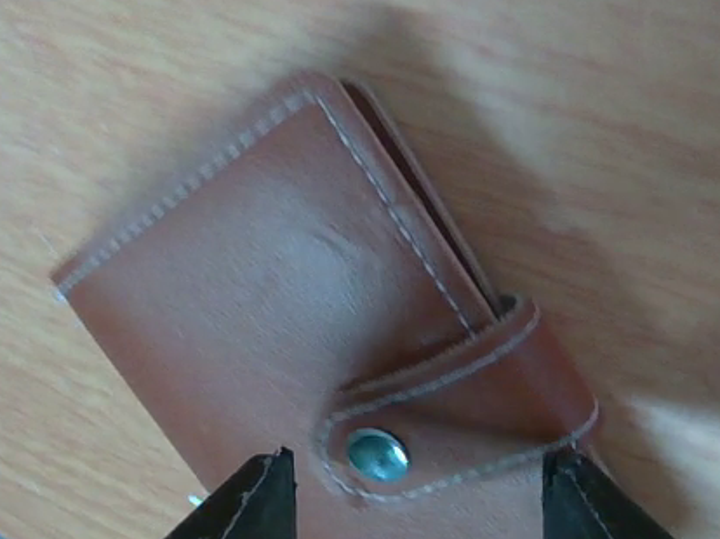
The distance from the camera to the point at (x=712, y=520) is 4.2 in.
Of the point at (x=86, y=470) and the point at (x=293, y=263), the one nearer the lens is the point at (x=293, y=263).
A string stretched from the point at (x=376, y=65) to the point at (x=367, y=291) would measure 1.3 in.
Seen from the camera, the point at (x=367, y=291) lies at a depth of 3.8 in.
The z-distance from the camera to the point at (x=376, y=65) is 4.0 in.
